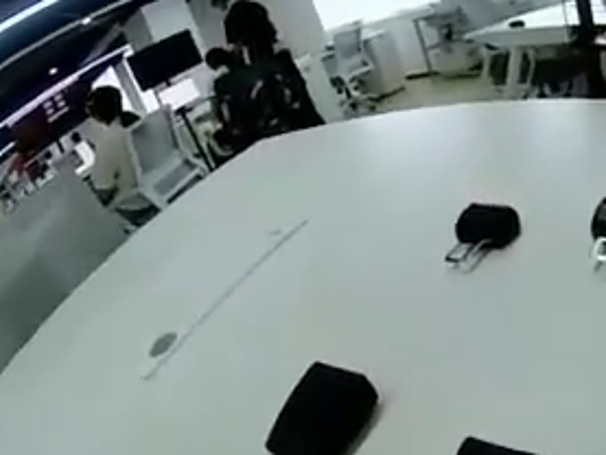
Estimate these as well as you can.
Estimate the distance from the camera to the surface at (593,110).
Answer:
23.5in
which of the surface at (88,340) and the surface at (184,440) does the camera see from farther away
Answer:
the surface at (88,340)
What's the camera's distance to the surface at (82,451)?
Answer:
16.2in
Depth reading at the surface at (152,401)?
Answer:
16.6in
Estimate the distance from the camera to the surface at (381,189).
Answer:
23.6in
